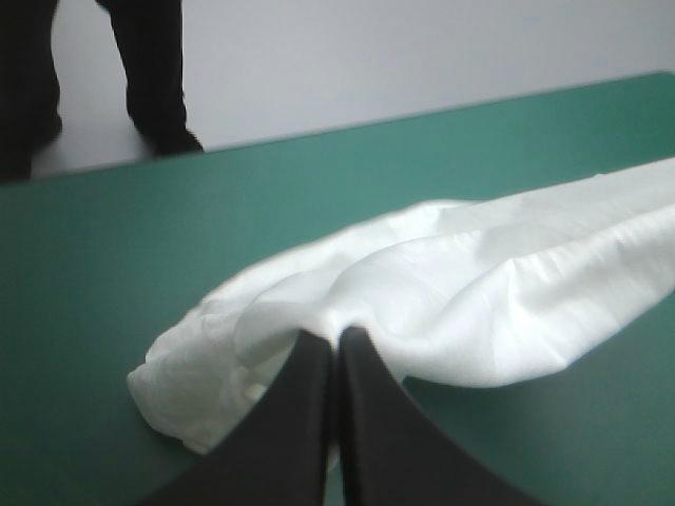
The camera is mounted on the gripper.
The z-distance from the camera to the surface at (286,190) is 18.4 inches.
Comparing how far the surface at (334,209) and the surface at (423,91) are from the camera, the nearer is the surface at (334,209).
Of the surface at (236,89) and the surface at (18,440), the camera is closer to the surface at (18,440).
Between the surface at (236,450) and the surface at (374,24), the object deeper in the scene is the surface at (374,24).
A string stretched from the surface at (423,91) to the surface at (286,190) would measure 51.9 inches.
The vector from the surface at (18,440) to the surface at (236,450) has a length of 13.0 inches.
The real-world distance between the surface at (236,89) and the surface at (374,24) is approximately 23.2 inches.
